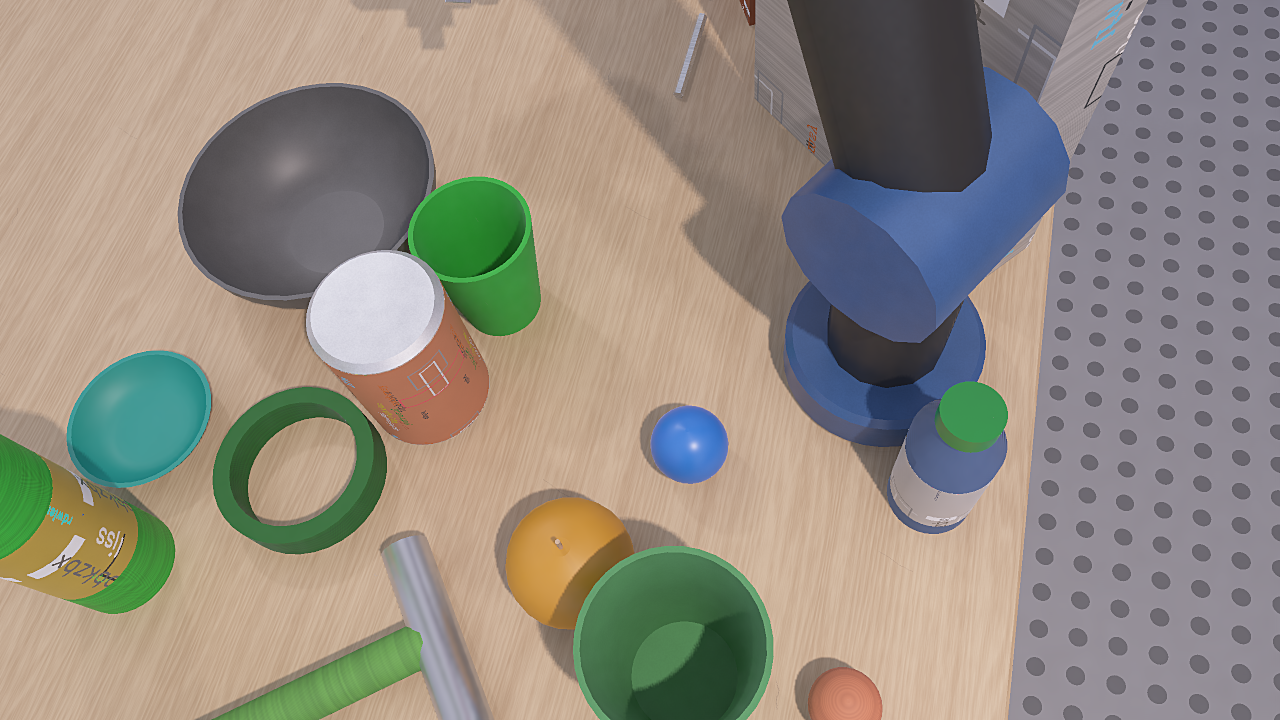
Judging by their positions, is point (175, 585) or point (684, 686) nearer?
point (684, 686)

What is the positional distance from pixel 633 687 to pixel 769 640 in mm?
118

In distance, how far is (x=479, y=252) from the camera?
0.622 m

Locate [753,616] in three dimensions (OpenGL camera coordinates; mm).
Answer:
(52, -118, -452)

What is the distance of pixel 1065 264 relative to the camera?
1648 millimetres

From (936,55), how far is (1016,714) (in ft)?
4.062

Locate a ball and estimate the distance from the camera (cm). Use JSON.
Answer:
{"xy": [844, 696], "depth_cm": 47.8}

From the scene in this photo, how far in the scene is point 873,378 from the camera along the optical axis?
0.541 m

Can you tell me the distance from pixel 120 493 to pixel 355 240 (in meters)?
0.214

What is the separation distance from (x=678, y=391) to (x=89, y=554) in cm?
33.0

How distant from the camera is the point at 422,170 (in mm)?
650

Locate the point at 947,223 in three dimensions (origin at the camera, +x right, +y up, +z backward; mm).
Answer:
(124, 55, -398)

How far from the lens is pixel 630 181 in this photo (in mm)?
666

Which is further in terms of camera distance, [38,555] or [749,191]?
[749,191]

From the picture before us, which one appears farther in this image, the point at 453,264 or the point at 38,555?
the point at 453,264

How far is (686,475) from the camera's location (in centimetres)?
54.2

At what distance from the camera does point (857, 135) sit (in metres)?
0.386

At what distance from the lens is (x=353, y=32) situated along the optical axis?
750 millimetres
